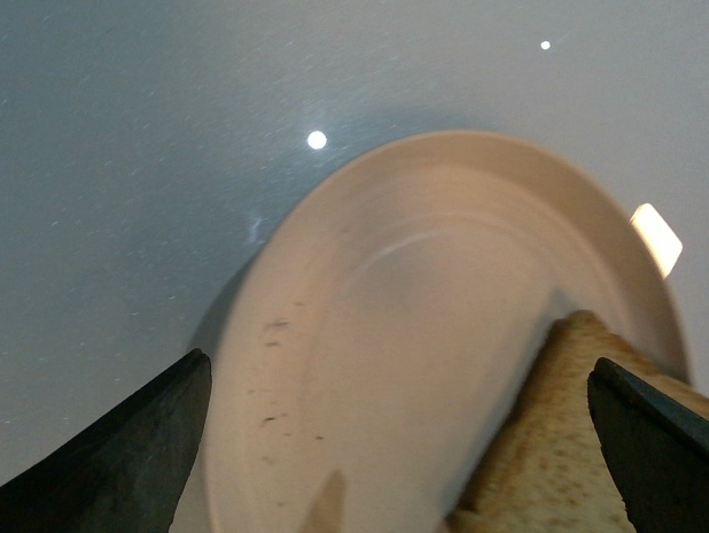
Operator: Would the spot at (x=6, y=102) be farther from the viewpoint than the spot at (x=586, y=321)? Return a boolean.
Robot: false
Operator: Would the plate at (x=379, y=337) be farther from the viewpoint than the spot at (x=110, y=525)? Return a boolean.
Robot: true
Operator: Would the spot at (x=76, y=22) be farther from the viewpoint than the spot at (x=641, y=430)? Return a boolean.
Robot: true
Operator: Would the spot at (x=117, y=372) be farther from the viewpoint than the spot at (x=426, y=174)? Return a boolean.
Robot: false
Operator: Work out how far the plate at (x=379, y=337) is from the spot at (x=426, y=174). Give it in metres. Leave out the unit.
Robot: 0.070
